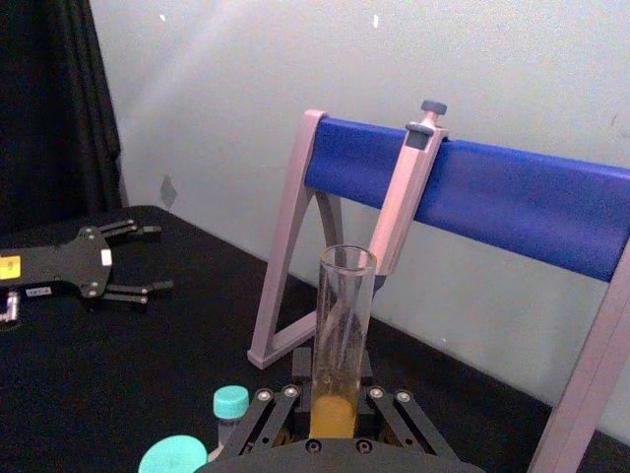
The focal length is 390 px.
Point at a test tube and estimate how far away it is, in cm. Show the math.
Location: (346, 256)
Edge pixels: (315, 340), (364, 343)
Size in pixels = sqrt((364 - 315)**2 + (343 - 340)**2) = 49 px
Real size ~ 1.6 cm
Depth = focal length * real size / size in pixels = 390 * 1.6 / 49 = 12.7 cm
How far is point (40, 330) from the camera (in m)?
0.463
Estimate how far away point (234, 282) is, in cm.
59.6
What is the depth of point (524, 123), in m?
0.352
